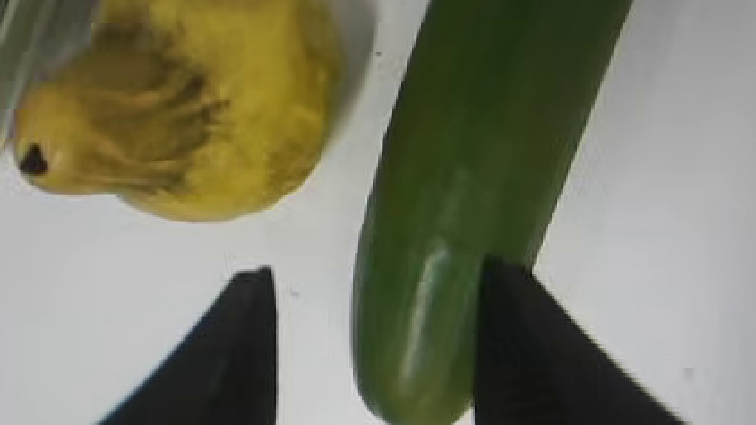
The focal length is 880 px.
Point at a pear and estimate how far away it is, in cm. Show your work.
Pixel: (183, 83)
Endpoints: (76, 52), (337, 109)
Size in the image = √((337 − 76)² + (109 − 52)²) = 267 px
Real size ≈ 6.5 cm
Depth = focal length × real size ÷ size in the image = 880 × 6.5 ÷ 267 = 21.4 cm
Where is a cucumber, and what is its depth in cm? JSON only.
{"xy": [504, 79], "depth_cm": 21.0}
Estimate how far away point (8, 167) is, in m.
0.29
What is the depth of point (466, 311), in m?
0.22
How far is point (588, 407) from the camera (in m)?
0.08
